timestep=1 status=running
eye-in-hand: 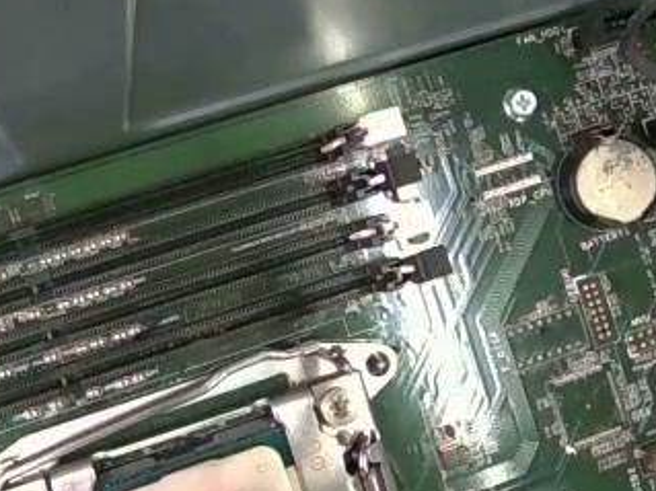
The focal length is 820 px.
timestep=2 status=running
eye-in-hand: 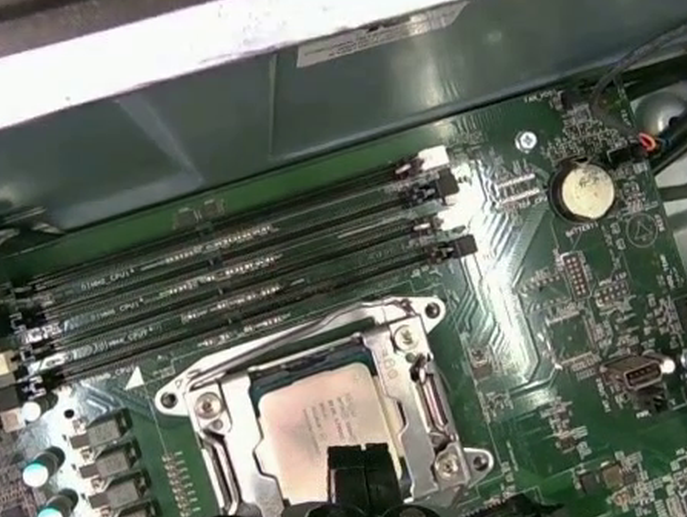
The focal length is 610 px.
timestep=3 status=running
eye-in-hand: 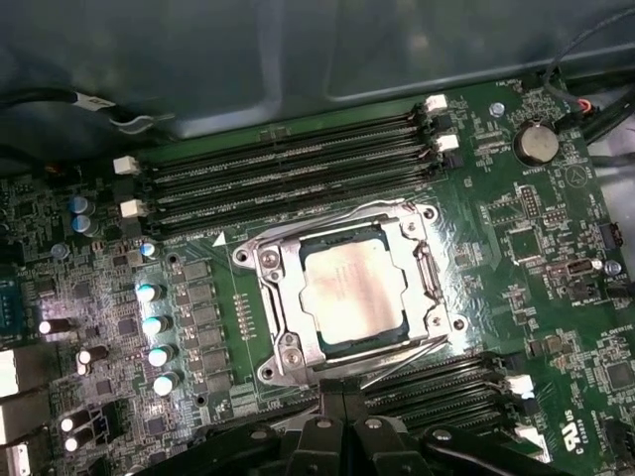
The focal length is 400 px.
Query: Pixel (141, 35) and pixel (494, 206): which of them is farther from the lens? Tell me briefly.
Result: Pixel (494, 206) is the more distant one.
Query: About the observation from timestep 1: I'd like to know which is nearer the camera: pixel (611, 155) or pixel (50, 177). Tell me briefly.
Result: That's pixel (50, 177).
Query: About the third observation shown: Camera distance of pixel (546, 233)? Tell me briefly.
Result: It's roughly 0.201 m from the lens.
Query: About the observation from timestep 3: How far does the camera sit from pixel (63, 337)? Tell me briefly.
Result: About 0.177 m from the camera.
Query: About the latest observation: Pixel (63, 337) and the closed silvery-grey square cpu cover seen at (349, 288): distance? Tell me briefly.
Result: Just about 0.132 m.
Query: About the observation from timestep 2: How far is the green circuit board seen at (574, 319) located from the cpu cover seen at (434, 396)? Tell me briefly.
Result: They're about 0.059 m apart.
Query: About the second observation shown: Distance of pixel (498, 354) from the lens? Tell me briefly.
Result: Estimated at 0.218 m.
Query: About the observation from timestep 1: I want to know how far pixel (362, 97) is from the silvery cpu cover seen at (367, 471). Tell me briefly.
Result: It's about 0.083 m.
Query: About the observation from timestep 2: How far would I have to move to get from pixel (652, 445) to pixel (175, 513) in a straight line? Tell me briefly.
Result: approx 0.170 m
